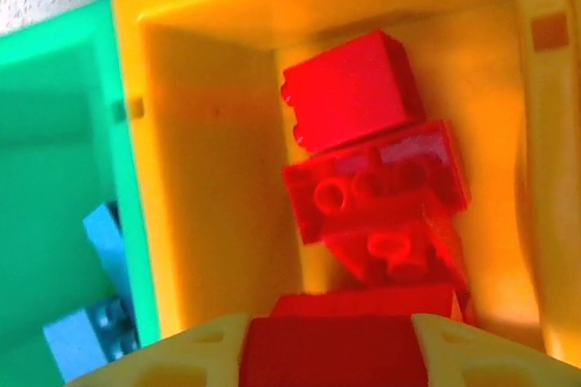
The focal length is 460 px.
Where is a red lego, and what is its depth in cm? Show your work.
Location: (354, 92)
Edges: (336, 48), (363, 137)
Size in pixels = sqrt((363 - 336)^2 + (137 - 48)^2) = 93 px
Actual size: about 3.2 cm
Depth = focal length * actual size / size in pixels = 460 * 3.2 / 93 = 15.8 cm
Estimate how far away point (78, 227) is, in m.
0.243
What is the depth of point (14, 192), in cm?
21.6
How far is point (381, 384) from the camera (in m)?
0.070
